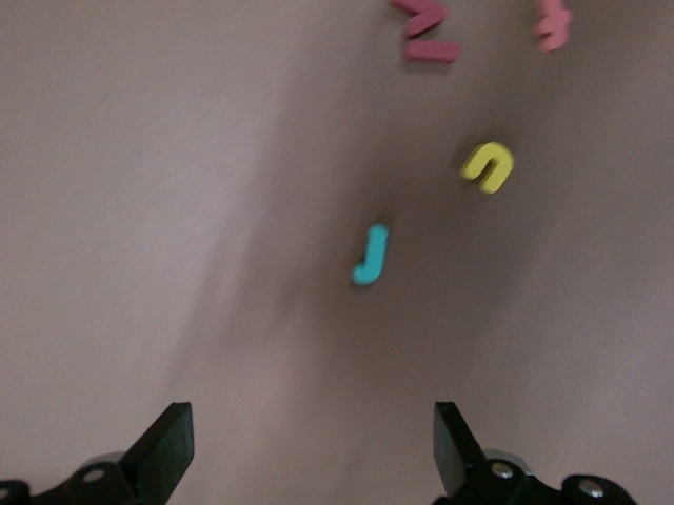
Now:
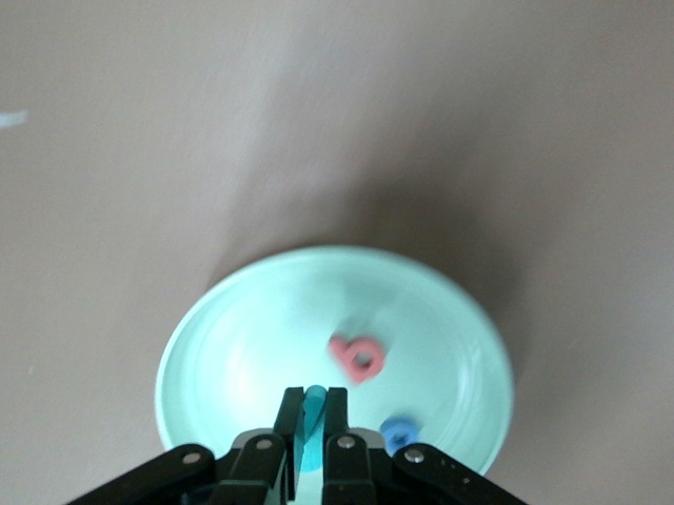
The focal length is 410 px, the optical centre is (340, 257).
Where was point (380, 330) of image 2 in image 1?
out of view
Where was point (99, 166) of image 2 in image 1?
out of view
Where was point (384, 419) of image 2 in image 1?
out of view
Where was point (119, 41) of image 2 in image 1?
out of view
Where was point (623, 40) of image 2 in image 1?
[223, 363]
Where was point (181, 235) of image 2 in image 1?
out of view
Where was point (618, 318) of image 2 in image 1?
out of view
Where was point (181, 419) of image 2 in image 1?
out of view
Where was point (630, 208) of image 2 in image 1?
[265, 476]
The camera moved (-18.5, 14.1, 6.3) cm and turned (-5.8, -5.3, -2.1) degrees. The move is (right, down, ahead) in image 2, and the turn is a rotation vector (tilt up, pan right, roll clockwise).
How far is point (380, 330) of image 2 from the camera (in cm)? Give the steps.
In image 1: out of view, so can't triangulate
Estimated depth ~ 23.3 cm
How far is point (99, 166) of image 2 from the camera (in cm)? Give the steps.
In image 1: out of view, so can't triangulate
Estimated depth ~ 21.0 cm
